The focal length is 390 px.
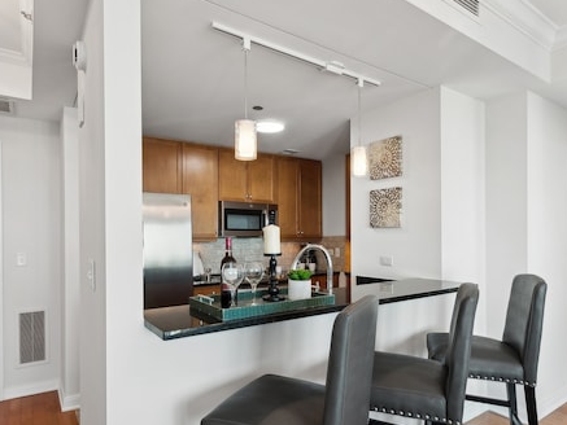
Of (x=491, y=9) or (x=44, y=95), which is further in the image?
(x=44, y=95)

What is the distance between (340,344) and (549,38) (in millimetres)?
2658

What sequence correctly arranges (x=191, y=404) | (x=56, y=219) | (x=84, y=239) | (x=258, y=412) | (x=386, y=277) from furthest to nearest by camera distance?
1. (x=56, y=219)
2. (x=386, y=277)
3. (x=84, y=239)
4. (x=191, y=404)
5. (x=258, y=412)

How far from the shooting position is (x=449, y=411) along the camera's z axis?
1.45 meters

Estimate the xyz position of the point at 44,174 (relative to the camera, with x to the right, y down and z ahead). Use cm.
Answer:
(-212, -33, 348)

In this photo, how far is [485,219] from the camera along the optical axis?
9.74ft

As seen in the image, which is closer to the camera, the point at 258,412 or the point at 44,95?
the point at 258,412

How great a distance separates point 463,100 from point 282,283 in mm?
2367

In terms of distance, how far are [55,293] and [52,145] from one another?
4.34 ft

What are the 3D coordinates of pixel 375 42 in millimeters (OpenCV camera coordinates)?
(489, -902, 2108)

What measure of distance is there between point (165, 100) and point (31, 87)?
2.92ft

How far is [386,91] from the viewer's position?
282cm

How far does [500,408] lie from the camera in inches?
110

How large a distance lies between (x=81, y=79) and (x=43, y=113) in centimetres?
158

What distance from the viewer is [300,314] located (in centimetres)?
157

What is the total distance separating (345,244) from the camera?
488cm

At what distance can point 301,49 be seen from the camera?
2193mm

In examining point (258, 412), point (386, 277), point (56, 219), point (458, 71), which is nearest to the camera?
point (258, 412)

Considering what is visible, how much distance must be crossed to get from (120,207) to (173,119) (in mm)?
2190

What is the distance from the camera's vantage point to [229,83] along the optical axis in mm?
2668

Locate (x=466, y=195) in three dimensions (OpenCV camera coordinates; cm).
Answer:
(134, -12, 286)

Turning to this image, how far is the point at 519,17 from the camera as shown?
2333 mm

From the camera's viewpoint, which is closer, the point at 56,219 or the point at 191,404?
the point at 191,404
